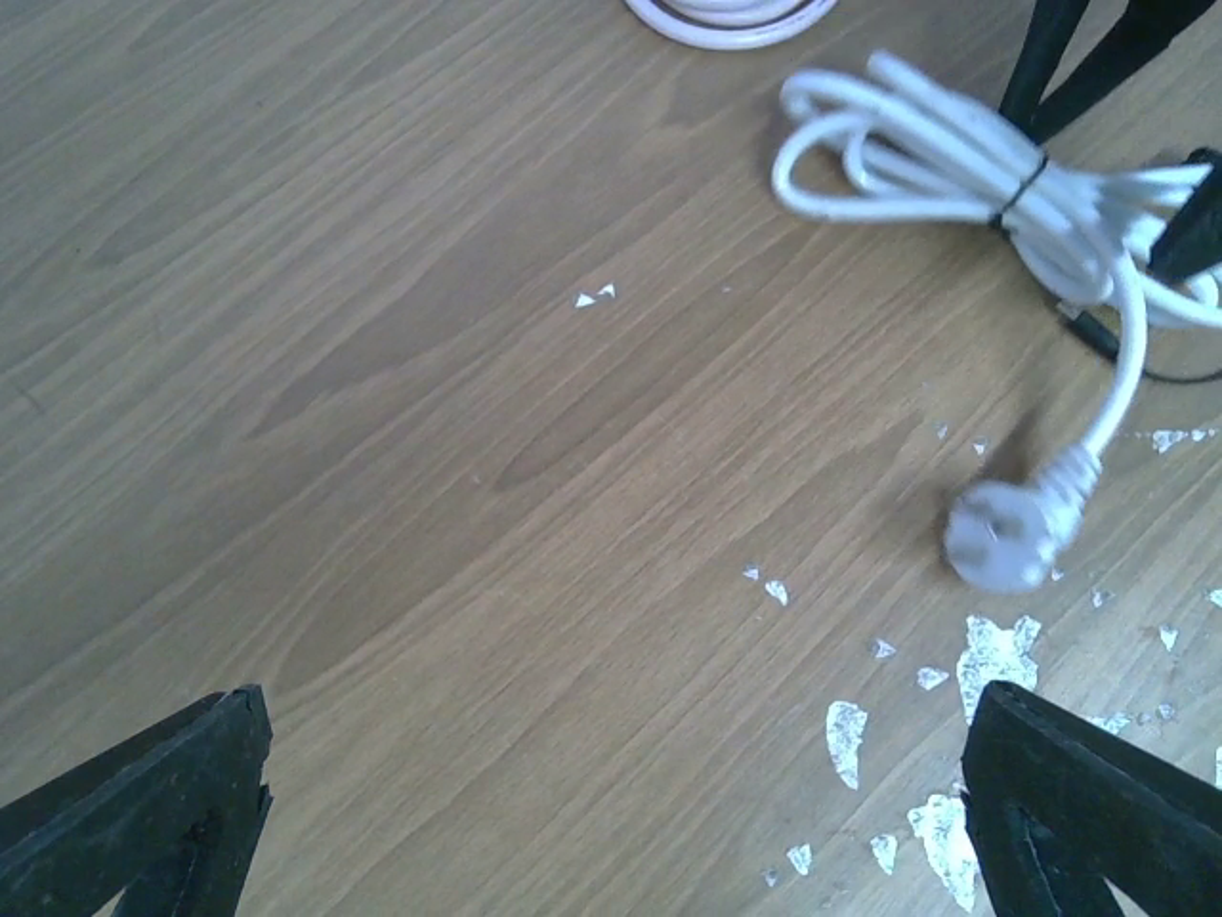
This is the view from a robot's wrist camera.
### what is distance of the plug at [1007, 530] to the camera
23.9 cm

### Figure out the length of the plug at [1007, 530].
5.3 cm

